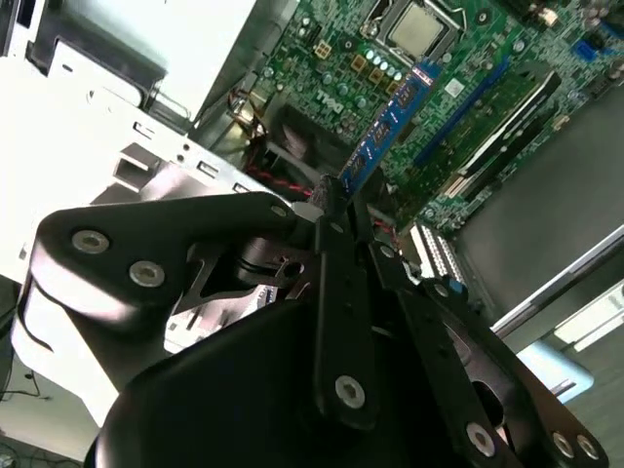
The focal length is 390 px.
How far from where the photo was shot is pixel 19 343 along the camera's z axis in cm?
8.8

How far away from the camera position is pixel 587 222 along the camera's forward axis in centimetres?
27.3

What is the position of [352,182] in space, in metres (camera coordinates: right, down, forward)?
(0.017, -0.020, 0.158)

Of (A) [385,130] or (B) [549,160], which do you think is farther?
(B) [549,160]

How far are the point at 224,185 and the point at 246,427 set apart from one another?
0.550 feet

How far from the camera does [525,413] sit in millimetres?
89

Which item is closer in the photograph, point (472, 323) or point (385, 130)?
point (472, 323)

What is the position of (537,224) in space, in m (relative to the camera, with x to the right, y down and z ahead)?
(0.184, -0.005, 0.311)

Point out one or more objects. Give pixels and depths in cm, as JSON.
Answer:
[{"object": "green motherboard", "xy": [341, 48], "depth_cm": 31.6}, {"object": "ram", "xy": [391, 122], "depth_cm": 14.7}]

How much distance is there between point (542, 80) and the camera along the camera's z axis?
258mm

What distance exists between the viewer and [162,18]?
0.608 ft

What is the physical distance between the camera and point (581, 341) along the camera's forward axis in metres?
0.49

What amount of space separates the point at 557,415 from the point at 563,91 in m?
0.32

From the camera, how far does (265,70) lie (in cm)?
32.8

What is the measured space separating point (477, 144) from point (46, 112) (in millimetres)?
390

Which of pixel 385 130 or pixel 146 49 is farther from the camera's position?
pixel 146 49

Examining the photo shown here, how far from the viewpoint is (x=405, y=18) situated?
29.9 centimetres

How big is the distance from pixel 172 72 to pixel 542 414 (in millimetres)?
208
